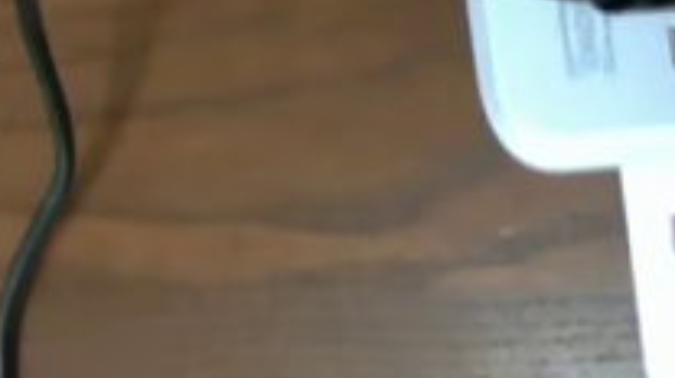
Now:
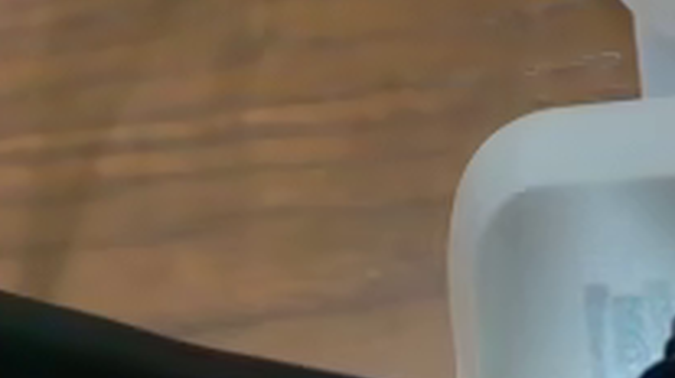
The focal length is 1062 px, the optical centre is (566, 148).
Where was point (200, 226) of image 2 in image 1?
[258, 21]
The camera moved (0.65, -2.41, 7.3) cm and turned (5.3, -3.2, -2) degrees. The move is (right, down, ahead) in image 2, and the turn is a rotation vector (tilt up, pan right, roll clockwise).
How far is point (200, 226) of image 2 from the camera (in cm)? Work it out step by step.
Match in image 1: (258, 21)
Lens distortion: small
Without the rotation = (258, 21) rotated by (-5.3, 3.2, 2) degrees = (326, 112)
Shift in x = 326 − 200 = 126 px
Pixels from centre = 326 − 566 = -240 px
Depth = (focal length × move right − pixels from centre × move ahead) ÷ shift = (1062 × 0.65 − (-240) × 7.3) ÷ 126 = (690.3 − (-1752)) ÷ 126 = 2442.3 ÷ 126 = 19.4 cm
